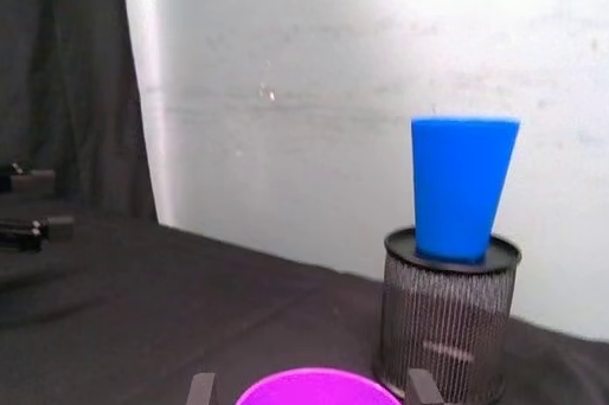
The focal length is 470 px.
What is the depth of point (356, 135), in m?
0.785
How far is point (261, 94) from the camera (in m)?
0.881
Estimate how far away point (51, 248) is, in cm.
58.8
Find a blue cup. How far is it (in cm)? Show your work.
Position in the image: (461, 154)
Endpoints: (414, 189), (501, 191)
Size in the image = √((501 - 414)² + (191 - 189)²) = 87 px
Physical size ≈ 4.9 cm
Distance from the camera = focal length × physical size / size in the image = 470 × 4.9 / 87 = 26.5 cm
